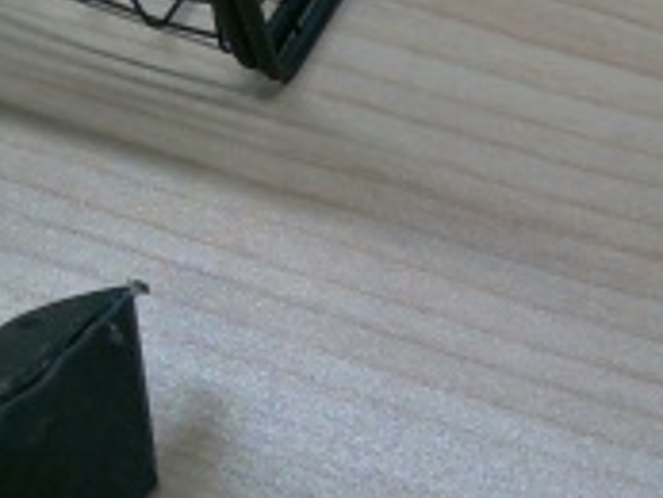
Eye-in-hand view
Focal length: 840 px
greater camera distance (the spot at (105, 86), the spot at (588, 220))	spot at (105, 86)
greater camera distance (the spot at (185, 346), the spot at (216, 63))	spot at (216, 63)
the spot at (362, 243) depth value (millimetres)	110
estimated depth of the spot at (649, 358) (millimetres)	96
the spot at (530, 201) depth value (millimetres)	109
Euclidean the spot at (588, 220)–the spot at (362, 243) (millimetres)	30
